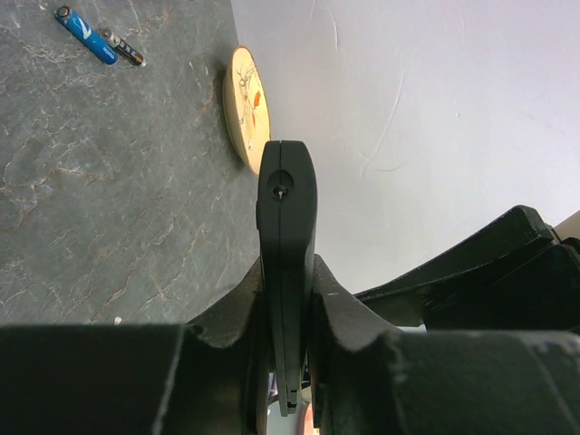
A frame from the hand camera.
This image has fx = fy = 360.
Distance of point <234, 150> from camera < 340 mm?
no

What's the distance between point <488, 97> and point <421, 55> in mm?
140

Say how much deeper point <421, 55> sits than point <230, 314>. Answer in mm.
524

